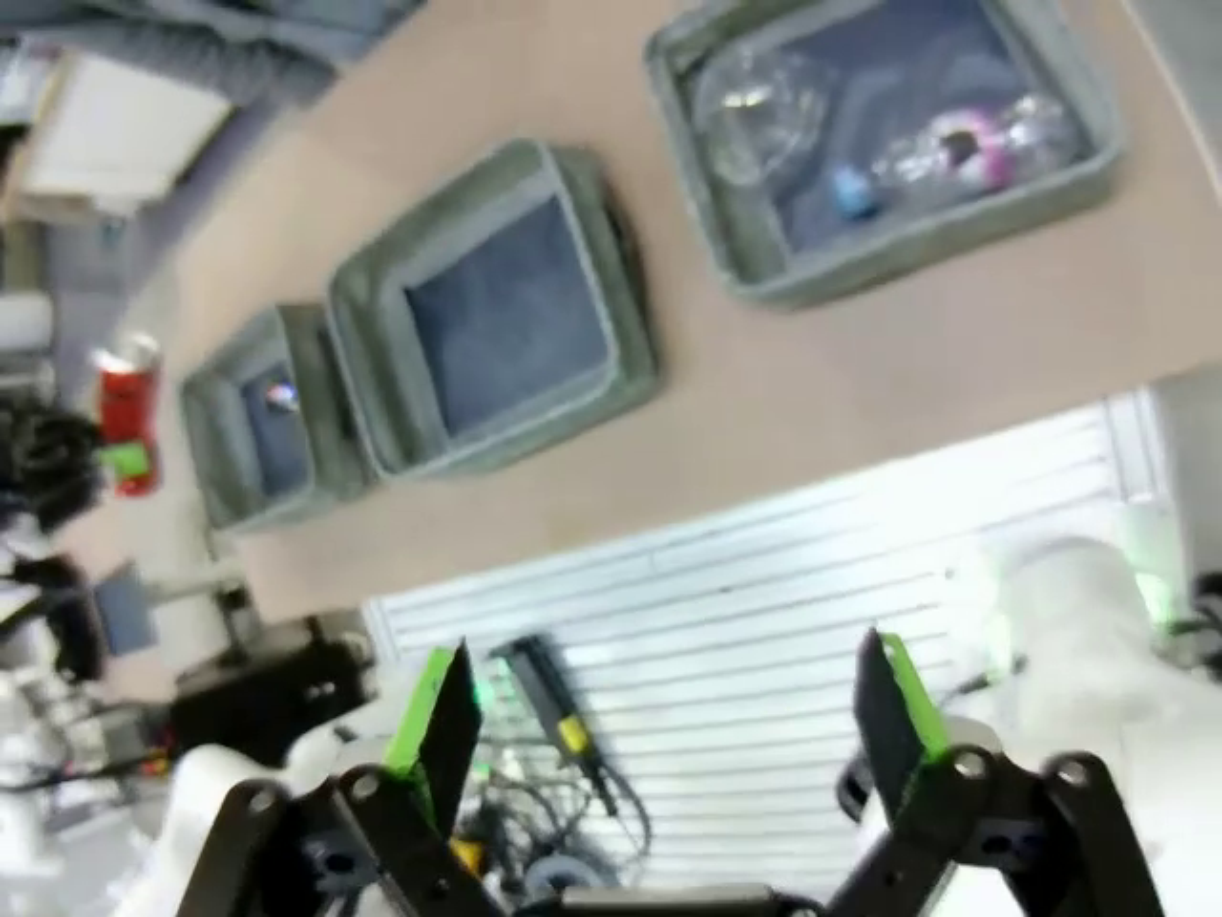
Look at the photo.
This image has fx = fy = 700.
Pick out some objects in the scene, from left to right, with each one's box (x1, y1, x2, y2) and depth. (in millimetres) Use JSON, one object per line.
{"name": "gray fabric bin", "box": [179, 304, 370, 531], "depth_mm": 875}
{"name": "gray fabric bin", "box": [328, 139, 657, 478], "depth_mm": 627}
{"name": "gray fabric bin", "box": [645, 0, 1123, 308], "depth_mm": 479}

